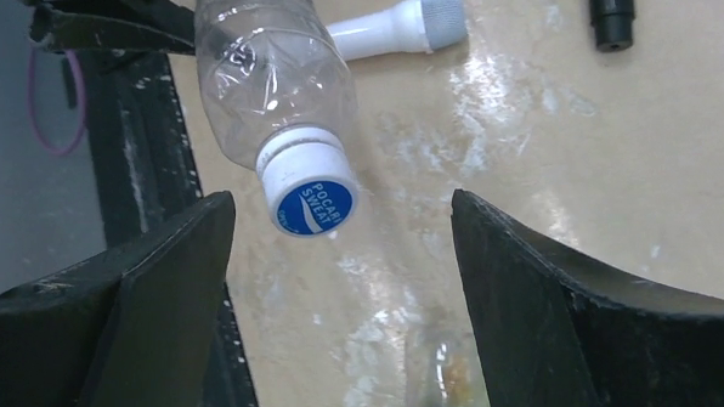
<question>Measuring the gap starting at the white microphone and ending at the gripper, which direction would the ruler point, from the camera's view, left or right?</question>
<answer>Left</answer>
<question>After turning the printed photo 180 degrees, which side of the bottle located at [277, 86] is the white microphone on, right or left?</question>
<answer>Left</answer>
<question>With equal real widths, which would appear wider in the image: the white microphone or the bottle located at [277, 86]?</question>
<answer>The bottle</answer>
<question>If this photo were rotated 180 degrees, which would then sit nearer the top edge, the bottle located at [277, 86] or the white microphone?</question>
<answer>The bottle</answer>
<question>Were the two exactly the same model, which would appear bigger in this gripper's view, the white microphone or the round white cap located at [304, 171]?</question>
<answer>The round white cap</answer>
